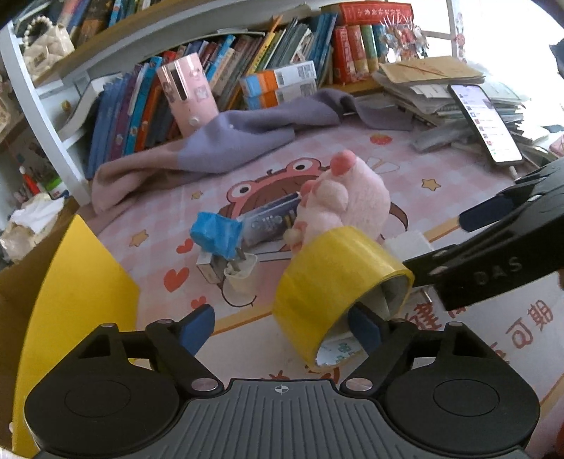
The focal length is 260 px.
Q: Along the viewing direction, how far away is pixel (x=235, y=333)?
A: Roughly 8.2 inches
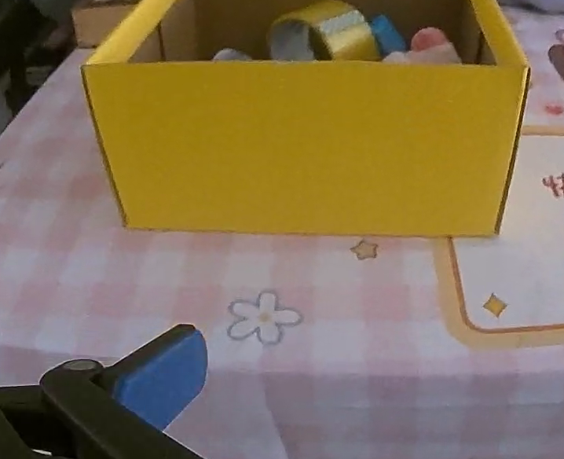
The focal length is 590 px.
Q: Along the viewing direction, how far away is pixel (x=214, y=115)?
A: Roughly 11.9 inches
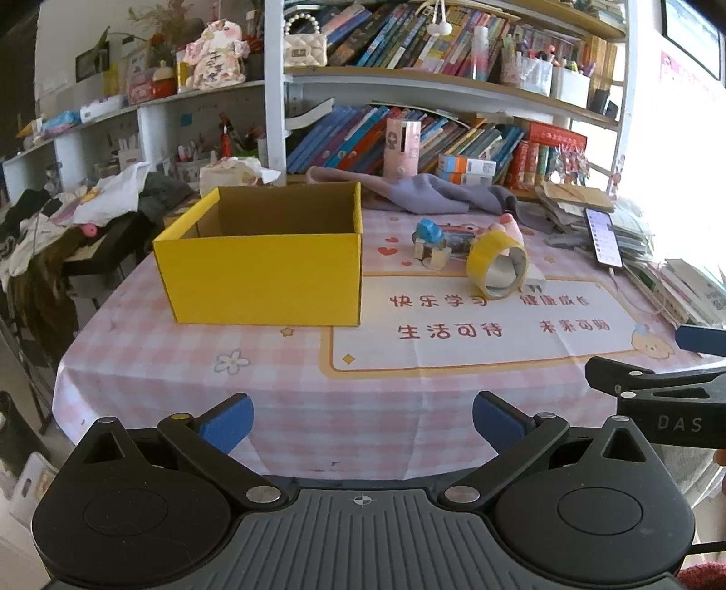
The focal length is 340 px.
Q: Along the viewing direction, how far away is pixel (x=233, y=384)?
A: Roughly 12.5 inches
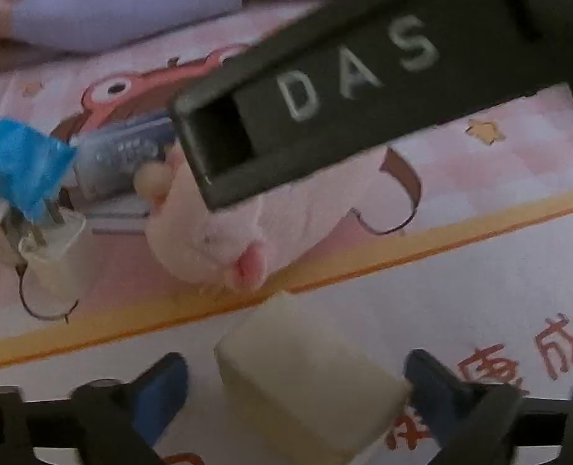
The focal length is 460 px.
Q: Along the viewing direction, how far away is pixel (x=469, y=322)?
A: Roughly 6.9 inches
